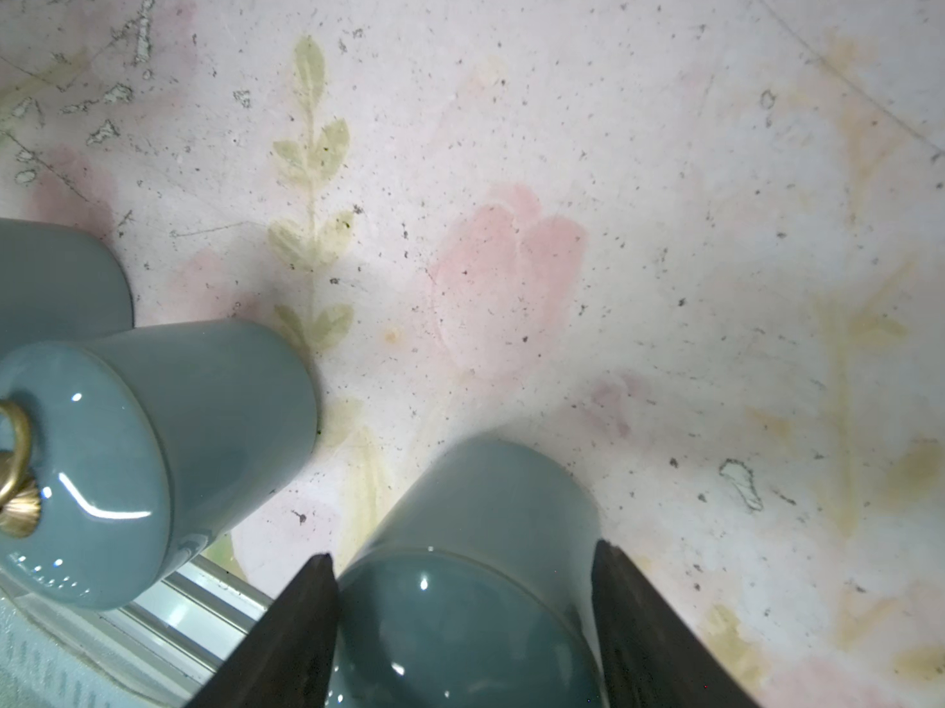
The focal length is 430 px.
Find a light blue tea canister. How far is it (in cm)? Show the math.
Pixel: (131, 438)
Opposite edges: (63, 342), (208, 544)
Size in the image = √((208 − 63)² + (544 − 342)²) = 249 px
Real size ≈ 6.7 cm
Depth = focal length × real size / size in the image = 430 × 6.7 / 249 = 11.6 cm
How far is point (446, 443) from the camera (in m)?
0.17
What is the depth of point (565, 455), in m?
0.16
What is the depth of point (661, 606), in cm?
7.4
